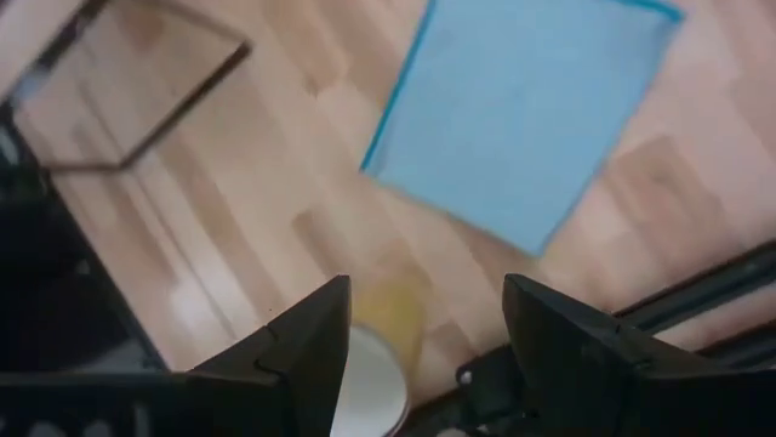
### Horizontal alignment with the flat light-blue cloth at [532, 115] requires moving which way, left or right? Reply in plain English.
With the gripper as reference, the flat light-blue cloth at [532, 115] sits to the right.

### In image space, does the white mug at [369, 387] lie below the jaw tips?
Yes.

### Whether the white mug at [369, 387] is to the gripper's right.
no

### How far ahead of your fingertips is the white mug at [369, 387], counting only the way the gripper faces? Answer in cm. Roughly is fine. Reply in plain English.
The forward offset of the white mug at [369, 387] from the gripper's fingertips along the tool axis is 9 cm.

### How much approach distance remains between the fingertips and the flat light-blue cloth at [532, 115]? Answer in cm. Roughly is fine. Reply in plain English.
Depth-wise, along the approach, the flat light-blue cloth at [532, 115] lies in front of the fingers by 22 cm.

